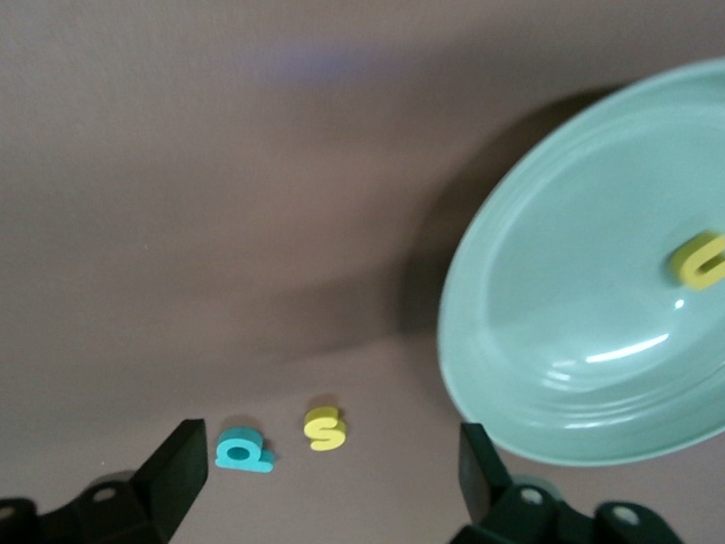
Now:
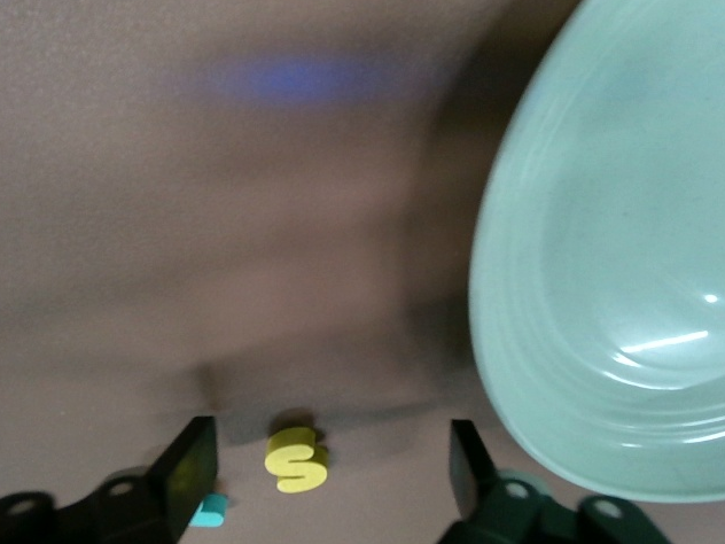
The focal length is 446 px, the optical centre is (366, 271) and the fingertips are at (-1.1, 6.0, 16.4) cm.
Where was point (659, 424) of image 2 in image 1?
[569, 413]
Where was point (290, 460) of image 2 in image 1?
[321, 428]
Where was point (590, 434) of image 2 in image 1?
[520, 418]
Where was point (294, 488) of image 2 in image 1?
[322, 447]
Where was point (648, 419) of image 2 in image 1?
[562, 410]
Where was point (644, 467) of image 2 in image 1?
[557, 442]
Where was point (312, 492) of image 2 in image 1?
[334, 451]
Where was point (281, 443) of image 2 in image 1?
[315, 416]
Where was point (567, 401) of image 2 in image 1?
[505, 396]
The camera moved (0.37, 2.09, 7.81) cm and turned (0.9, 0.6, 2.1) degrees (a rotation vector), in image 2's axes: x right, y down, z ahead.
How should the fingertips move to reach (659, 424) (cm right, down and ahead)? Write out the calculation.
Same point in image 1: (569, 413)
Lens distortion: small
With the camera's turn undone = (569, 413) rotated by (-0.9, -0.6, -2.1) degrees = (570, 413)
Shift in x = 570 - 659 = -89 px
Pixels from centre = 570 - 366 = 204 px
Depth = (focal length * move right - pixels from centre * move ahead) / shift = (446 * 0.37 - 204 * 7.81) / (-89) = (165.02 - 1593.24) / (-89) = -1428.22 / (-89) = 16.0 cm
Right of the camera ≈ 10.7 cm
Down from the camera ≈ 5.6 cm
From the fingertips = (right, down, depth) - fingertips = (10.7, 5.6, 16.0) - (-1.1, 6.0, 16.4) = (11.8, -0.4, -0.4) cm
Is that point where the fingertips would close? no
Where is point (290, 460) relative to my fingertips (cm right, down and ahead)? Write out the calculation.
Same point in image 1: (321, 428)
Lens distortion: small
With the camera's turn undone = (321, 428) rotated by (-0.9, -0.6, -2.1) degrees = (322, 438)
Shift in x = 322 - 290 = 32 px
Pixels from centre = 322 - 366 = -44 px
Depth = (focal length * move right - pixels from centre * move ahead) / shift = (446 * 0.37 - (-44) * 7.81) / 32 = (165.02 - (-343.64)) / 32 = 508.66 / 32 = 15.9 cm
Right of the camera = (x - centre x) * depth / focal length = (290 - 366) * 15.9 / 446 = -2.7 cm
Down from the camera = (y - centre y) * depth / focal length = (460 - 271) * 15.9 / 446 = 6.7 cm
From the fingertips = (right, down, depth) - fingertips = (-2.7, 6.7, 15.9) - (-1.1, 6.0, 16.4) = (-1.6, 0.7, -0.5) cm
Is that point where the fingertips would close? yes
